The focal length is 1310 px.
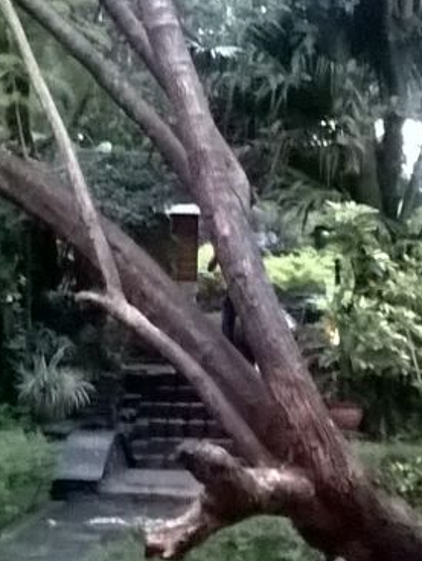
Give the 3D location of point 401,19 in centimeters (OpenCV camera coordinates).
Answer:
(148, -203, 1016)

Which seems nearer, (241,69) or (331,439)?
(331,439)

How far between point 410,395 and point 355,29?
3449mm

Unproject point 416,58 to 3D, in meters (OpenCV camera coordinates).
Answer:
(1.62, -1.75, 10.30)

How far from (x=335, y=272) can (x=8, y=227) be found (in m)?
4.42

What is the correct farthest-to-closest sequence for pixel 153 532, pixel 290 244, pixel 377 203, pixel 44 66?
1. pixel 290 244
2. pixel 377 203
3. pixel 44 66
4. pixel 153 532

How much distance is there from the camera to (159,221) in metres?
12.5

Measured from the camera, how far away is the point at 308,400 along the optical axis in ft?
16.5

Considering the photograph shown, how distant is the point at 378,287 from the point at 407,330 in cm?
33

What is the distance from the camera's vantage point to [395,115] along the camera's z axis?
32.9 feet

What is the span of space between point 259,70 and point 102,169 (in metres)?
2.75

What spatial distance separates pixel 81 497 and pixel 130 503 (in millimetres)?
420

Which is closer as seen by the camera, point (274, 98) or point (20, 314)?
point (274, 98)

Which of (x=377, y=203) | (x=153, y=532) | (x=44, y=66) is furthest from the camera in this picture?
(x=377, y=203)

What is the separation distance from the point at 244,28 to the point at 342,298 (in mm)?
3420

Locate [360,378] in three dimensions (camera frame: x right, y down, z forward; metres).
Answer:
(0.92, 0.61, 8.09)

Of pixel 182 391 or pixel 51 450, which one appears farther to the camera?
pixel 182 391

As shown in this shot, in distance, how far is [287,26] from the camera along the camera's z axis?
10.1 meters

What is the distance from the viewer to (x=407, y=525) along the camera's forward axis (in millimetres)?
5135

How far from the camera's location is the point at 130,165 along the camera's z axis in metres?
12.3

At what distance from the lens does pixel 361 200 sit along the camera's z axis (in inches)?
380

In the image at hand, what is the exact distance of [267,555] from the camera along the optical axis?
19.8ft

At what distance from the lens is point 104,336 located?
1208 cm
